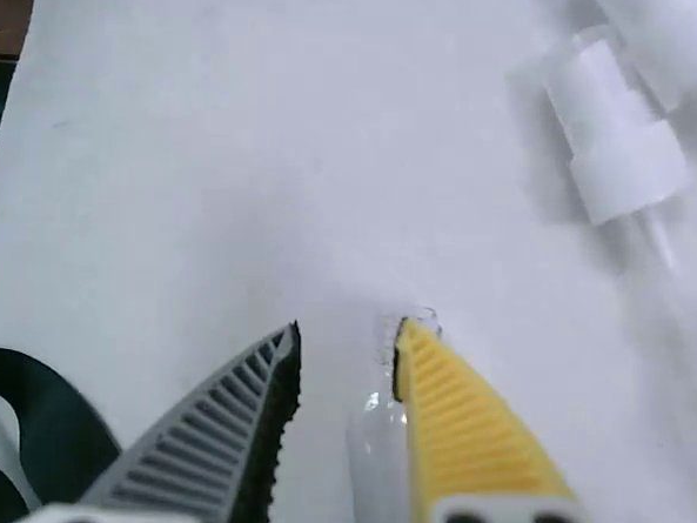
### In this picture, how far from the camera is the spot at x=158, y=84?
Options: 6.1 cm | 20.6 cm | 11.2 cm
20.6 cm

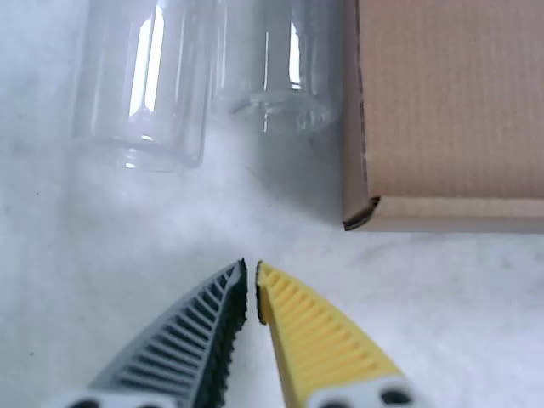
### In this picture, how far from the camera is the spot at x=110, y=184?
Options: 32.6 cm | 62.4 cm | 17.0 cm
17.0 cm

